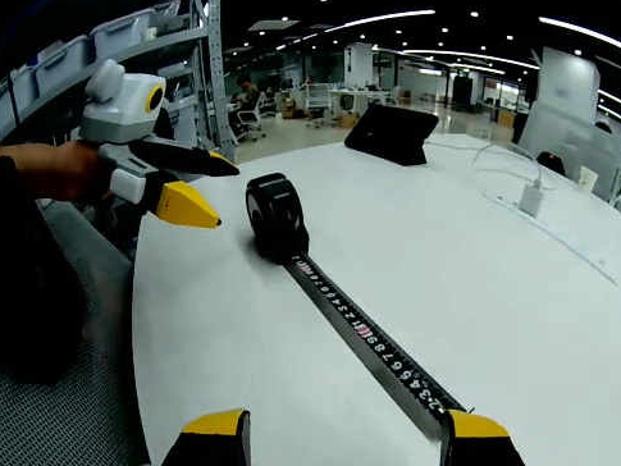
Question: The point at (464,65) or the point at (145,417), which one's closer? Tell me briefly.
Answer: The point at (145,417) is nearer.

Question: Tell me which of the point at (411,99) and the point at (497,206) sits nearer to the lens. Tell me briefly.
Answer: The point at (497,206), I think.

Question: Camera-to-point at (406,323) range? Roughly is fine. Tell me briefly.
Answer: Close to 21 centimeters.

